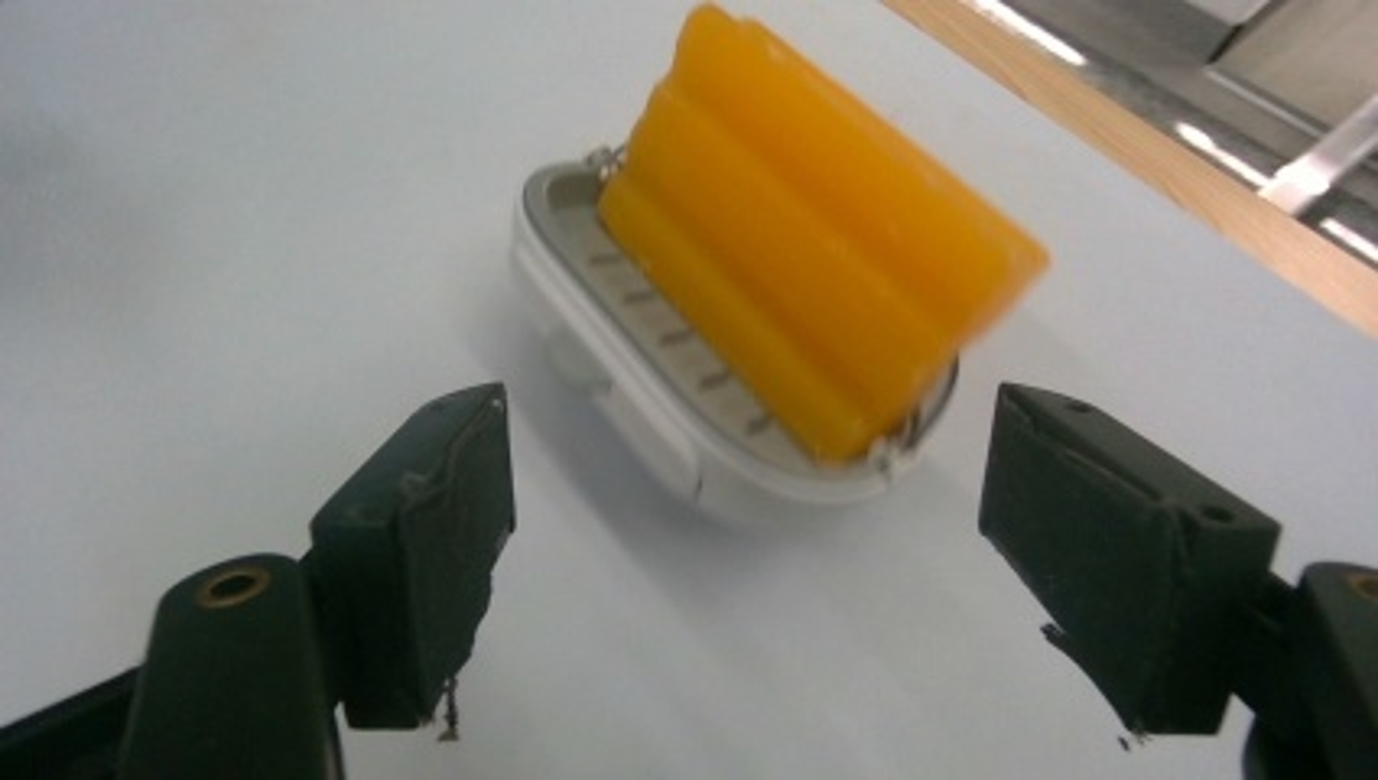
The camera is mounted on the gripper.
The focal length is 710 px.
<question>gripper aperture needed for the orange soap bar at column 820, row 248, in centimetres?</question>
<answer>6.6 cm</answer>
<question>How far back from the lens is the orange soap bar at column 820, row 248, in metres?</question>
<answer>0.168 m</answer>
